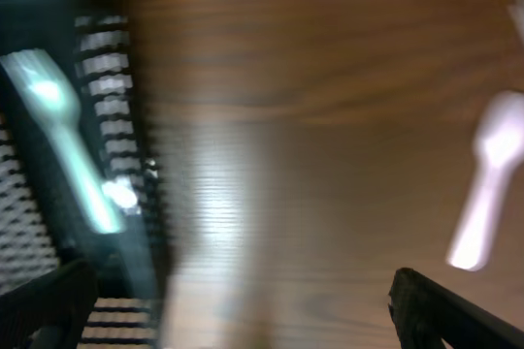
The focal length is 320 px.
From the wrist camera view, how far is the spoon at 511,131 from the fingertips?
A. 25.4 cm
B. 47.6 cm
A

